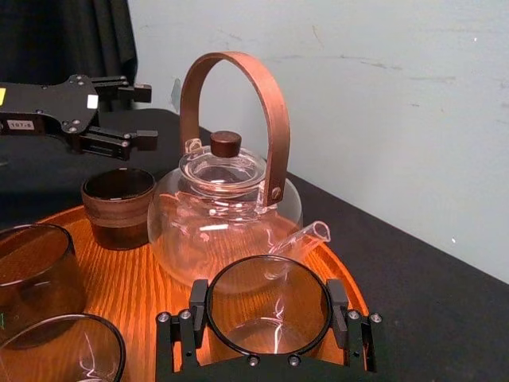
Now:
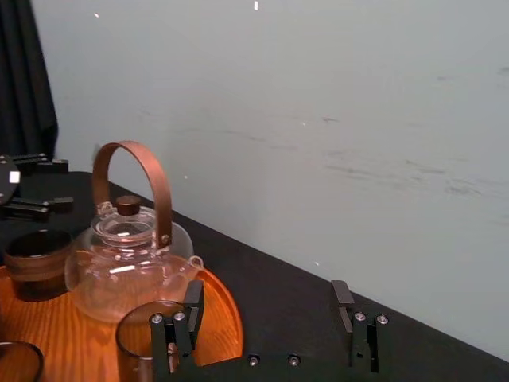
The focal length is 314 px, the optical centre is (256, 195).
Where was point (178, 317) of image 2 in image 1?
on the gripper
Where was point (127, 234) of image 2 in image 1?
[222, 182]
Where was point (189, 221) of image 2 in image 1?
hidden
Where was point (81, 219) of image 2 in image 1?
[161, 159]
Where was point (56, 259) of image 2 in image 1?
[137, 205]
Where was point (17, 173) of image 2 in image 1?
[96, 97]
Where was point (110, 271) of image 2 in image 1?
[200, 228]
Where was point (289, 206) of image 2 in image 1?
[424, 161]
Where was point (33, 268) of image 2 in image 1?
[112, 213]
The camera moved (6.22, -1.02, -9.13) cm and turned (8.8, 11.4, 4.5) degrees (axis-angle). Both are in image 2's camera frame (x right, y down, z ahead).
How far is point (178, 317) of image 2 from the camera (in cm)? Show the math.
In image 1: it moves with the camera, so can't triangulate
Depth by eye ~ 15.1 cm
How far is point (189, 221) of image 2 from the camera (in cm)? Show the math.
In image 1: hidden, so can't triangulate
Depth by eye ~ 59.8 cm
